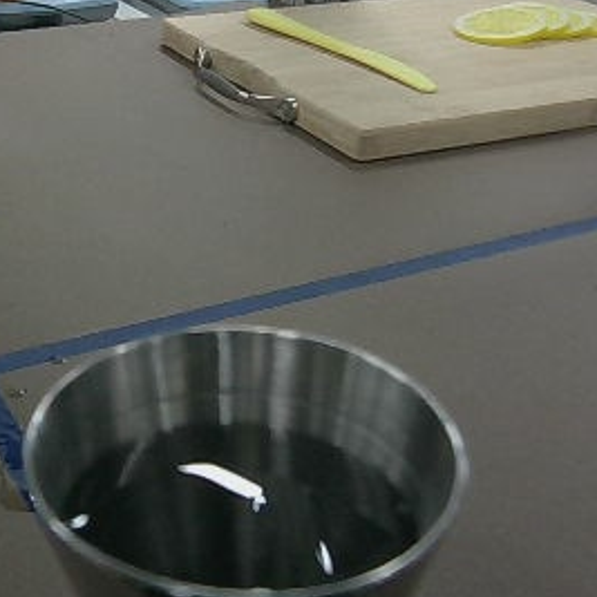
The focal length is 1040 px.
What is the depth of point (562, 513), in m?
0.290
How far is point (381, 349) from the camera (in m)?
0.365
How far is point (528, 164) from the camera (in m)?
0.529
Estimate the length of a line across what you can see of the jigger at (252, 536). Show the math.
Real span ~ 5.8 cm
Edges: (50, 536), (441, 536)
Apparent span = 441 - 50 = 391 px
